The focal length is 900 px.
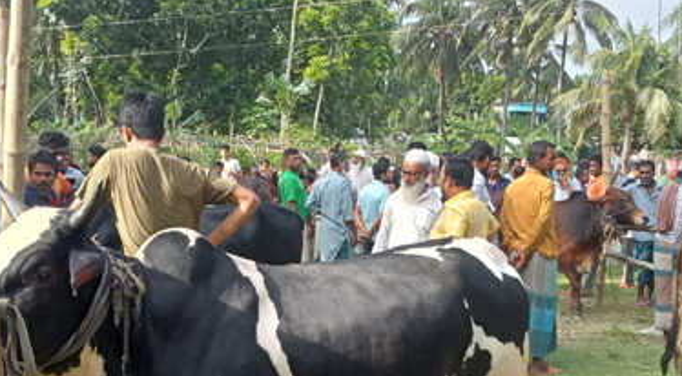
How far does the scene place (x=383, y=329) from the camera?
3593 millimetres

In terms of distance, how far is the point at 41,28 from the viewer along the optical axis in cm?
3151

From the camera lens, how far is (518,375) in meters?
4.05

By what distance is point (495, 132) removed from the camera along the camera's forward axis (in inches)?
1467

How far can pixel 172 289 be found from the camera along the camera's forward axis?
10.8 feet

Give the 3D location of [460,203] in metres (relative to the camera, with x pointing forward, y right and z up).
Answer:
(6.65, 0.88, -0.12)

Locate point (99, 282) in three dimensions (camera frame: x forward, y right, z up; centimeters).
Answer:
(299, -81, -32)

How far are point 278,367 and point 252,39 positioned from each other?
3113cm

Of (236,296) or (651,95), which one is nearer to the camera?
(236,296)

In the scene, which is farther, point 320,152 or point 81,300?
point 320,152

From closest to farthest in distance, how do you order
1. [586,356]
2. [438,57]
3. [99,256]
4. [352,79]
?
[99,256] → [586,356] → [352,79] → [438,57]

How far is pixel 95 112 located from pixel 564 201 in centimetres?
2345

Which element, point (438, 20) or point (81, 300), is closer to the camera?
point (81, 300)

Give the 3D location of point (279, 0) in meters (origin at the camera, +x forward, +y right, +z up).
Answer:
(34.14, -2.29, 6.95)

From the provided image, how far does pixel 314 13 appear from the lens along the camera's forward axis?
109 ft

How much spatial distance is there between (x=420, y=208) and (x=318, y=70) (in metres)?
25.4

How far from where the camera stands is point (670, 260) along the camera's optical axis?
31.9ft

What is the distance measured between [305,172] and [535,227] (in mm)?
9997

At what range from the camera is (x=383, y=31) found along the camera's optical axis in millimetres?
34373

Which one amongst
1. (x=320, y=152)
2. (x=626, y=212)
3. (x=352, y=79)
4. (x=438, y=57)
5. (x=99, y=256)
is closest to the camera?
(x=99, y=256)

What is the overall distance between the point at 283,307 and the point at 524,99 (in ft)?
166

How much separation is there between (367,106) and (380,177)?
81.1 feet

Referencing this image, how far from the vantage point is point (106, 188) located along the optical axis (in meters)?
2.83
